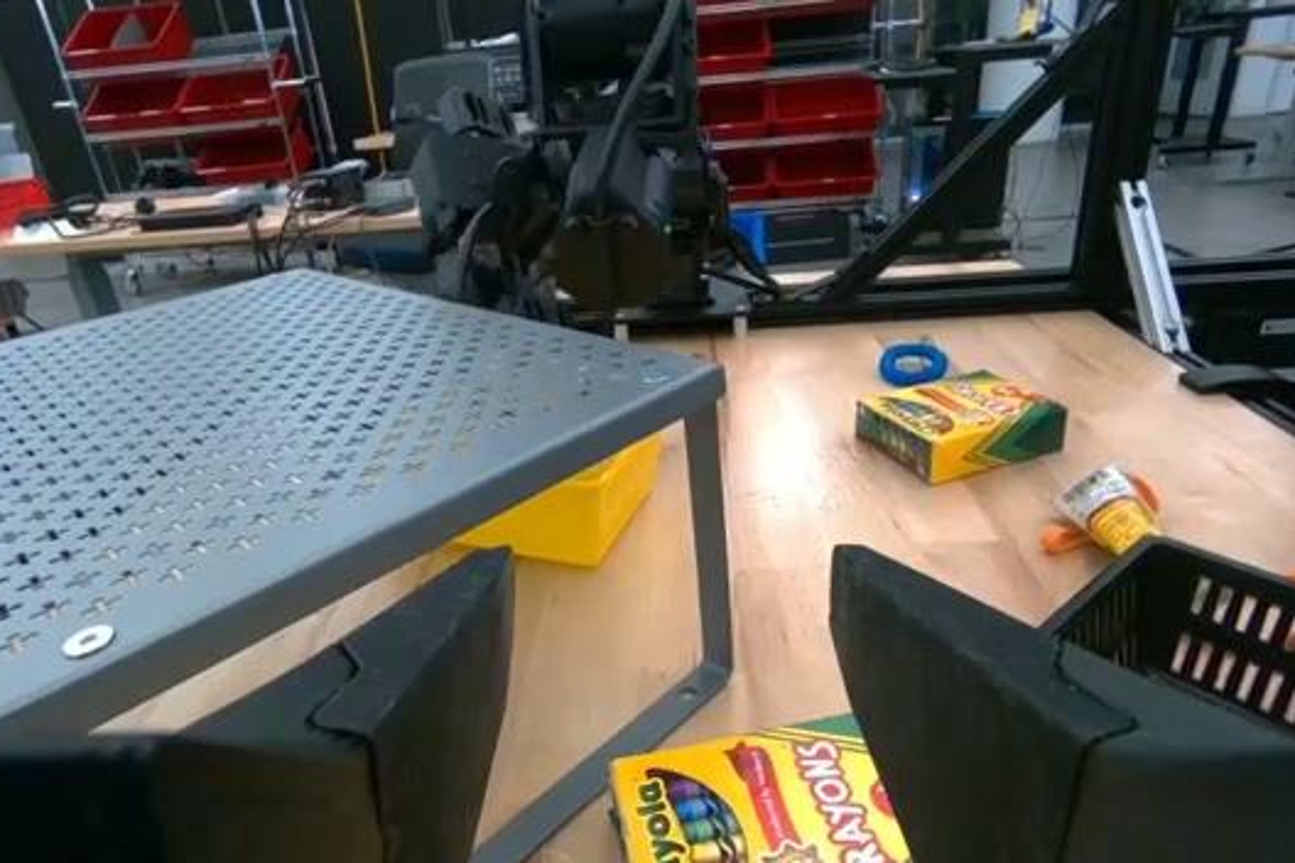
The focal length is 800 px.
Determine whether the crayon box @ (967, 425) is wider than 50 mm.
Yes

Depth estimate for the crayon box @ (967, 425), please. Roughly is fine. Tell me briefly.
454 mm or so.

